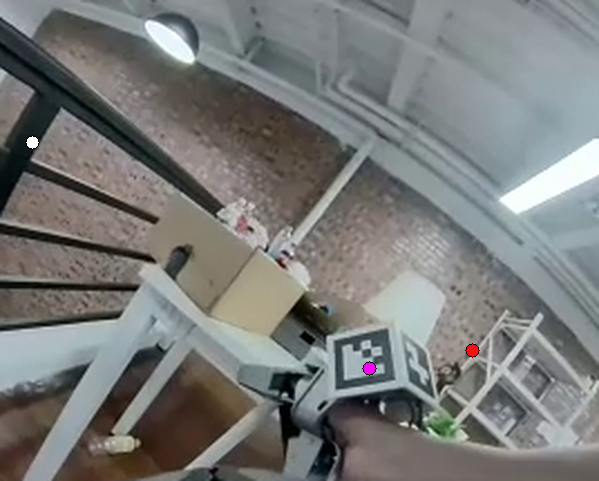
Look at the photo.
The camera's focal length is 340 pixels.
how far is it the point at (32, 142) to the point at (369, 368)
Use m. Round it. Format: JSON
{"answer_m": 0.82}
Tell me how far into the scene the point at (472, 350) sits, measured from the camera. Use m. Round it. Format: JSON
{"answer_m": 3.37}
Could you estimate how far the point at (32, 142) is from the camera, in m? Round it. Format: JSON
{"answer_m": 0.62}
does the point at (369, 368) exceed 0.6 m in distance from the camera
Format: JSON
{"answer": false}
